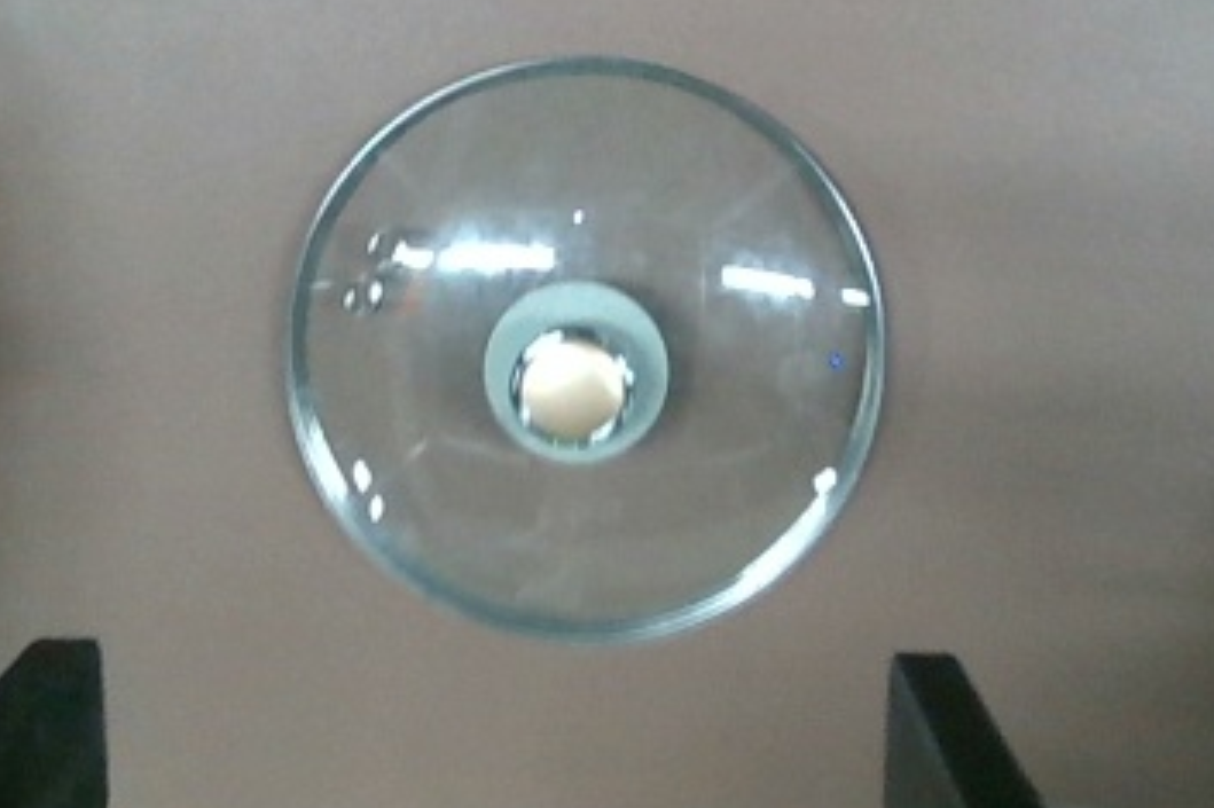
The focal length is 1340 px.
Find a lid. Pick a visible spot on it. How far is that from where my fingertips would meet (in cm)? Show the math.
Where the fingertips would meet: at (498, 725), depth ≈ 16.4 cm
Lid: at (589, 328), depth ≈ 50.2 cm
Ahead = object depth - fingertip depth = 50.2 - 16.4 = 33.8 cm
Right of the fingertips ≈ 1.3 cm
Down from the fingertips ≈ -2.2 cm
Straight-line distance = sqrt(ahead^2 + right^2 + down^2) = sqrt(33.8^2 + 1.3^2 + (-2.2)^2) = 33.9 cm
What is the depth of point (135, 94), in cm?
53.7
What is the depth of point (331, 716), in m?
0.56
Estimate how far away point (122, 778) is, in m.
0.57
